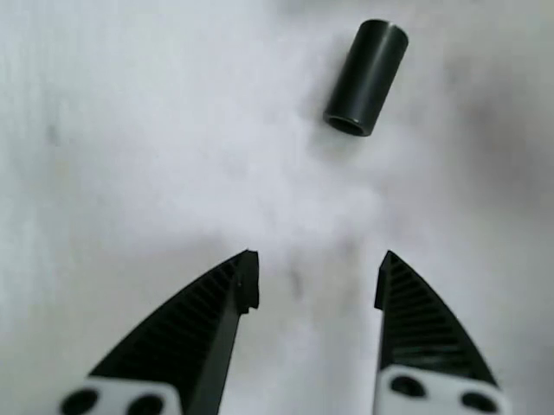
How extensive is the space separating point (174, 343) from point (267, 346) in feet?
0.190

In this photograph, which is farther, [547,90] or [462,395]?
[547,90]

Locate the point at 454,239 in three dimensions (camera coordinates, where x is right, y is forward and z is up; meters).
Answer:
(0.061, 0.134, -0.011)

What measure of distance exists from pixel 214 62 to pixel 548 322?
0.494 ft

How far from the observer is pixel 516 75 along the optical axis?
0.137 meters

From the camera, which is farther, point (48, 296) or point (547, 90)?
point (48, 296)

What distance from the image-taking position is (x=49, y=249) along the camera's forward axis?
6.19 inches

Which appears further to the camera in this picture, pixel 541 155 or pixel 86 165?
pixel 86 165

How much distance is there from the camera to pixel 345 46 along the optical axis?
148mm

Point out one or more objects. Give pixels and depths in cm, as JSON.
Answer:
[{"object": "black cylindrical sleeve", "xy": [365, 78], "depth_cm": 12.7}]

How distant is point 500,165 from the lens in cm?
13.5

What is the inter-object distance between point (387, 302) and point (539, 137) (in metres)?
0.084

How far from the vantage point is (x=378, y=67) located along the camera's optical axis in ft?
0.416

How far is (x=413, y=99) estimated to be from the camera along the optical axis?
142 mm

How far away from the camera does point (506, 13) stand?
0.460ft

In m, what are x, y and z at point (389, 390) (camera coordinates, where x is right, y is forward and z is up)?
(0.021, 0.072, -0.034)

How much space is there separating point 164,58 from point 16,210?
87 millimetres

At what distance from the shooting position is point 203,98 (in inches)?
6.08
